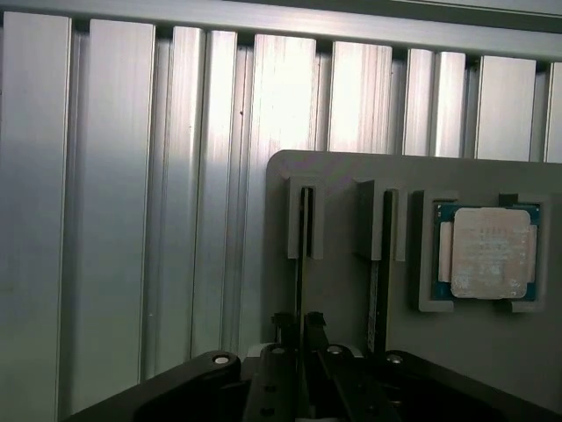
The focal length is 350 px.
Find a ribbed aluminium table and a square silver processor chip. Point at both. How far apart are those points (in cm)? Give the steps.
Ribbed aluminium table: at (133, 221), depth ≈ 17.0 cm
Square silver processor chip: at (489, 253), depth ≈ 16.1 cm
Gap in the image plane ≈ 17.2 cm
Depth gap = 17.0 - 16.1 = 0.9 cm
Straight-line distance = sqrt(gap in the image plane^2 + depth gap^2) = sqrt(17.2^2 + 0.9^2) = 17.2 cm
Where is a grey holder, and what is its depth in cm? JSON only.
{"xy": [342, 185], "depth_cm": 17.0}
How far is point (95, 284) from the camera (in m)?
0.17
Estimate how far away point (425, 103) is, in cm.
17.9
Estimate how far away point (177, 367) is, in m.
0.10
